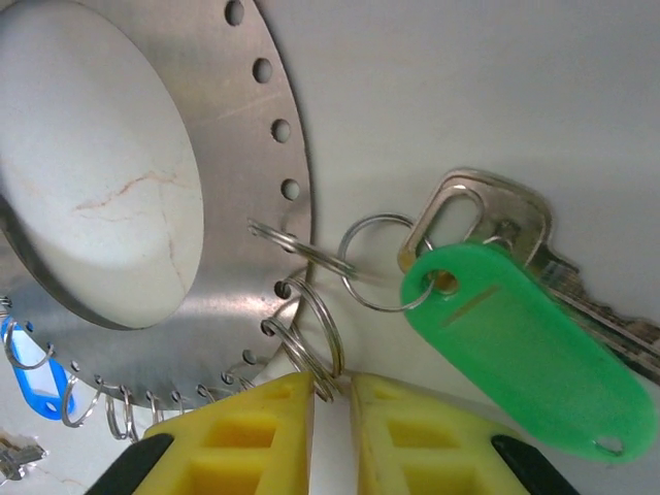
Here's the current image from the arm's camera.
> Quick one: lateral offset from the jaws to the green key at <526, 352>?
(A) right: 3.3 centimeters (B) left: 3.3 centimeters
(A)
